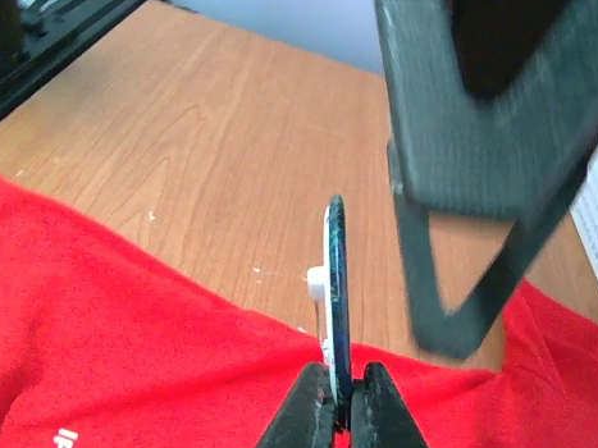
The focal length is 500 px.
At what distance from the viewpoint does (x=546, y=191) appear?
2.29 inches

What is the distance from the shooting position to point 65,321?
0.28 m

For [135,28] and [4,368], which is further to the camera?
[135,28]

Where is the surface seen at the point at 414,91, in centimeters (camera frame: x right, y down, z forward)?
(1.5, -1.7, 6.4)

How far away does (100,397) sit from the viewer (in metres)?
0.26

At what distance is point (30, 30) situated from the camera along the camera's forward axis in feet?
1.52

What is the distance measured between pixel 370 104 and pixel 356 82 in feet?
0.15

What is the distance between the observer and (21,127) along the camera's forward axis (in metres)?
0.39

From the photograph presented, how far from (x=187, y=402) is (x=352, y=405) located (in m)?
0.21

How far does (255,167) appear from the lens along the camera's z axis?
0.43 m

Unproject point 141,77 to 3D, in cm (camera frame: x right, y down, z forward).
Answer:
(-14.8, -13.8, 48.0)

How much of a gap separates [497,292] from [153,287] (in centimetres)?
21.2

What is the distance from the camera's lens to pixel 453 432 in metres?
0.28

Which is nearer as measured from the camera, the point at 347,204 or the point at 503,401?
the point at 503,401

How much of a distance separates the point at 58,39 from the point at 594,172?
50.8 centimetres

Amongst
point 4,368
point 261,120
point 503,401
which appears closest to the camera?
point 4,368

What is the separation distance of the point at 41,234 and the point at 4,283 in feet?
0.13

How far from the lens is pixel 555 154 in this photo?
5.8cm

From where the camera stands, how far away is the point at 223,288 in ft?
1.08

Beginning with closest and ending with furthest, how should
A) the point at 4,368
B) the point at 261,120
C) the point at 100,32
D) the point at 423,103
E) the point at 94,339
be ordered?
the point at 423,103, the point at 4,368, the point at 94,339, the point at 261,120, the point at 100,32

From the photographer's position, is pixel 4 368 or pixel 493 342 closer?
pixel 4 368

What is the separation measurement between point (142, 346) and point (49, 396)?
48 mm

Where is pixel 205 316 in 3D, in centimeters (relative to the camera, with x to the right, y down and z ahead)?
(-5.2, 5.2, 28.9)
